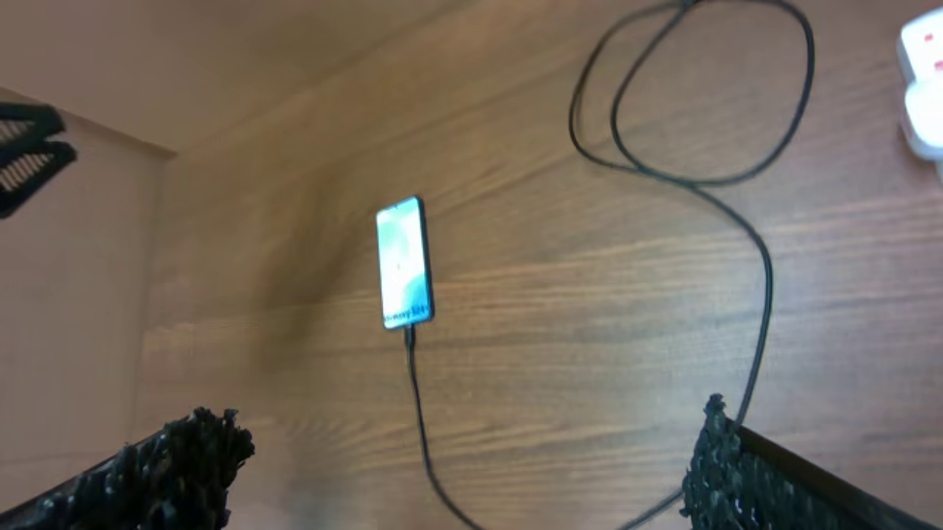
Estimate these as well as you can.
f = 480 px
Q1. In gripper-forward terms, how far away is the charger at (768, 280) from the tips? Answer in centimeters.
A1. 27.5 cm

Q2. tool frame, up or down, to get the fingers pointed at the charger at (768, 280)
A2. down

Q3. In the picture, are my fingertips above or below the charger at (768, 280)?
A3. below

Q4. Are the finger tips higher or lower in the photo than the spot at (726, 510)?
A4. higher

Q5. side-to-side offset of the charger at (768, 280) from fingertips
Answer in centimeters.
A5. right: 24.3 cm

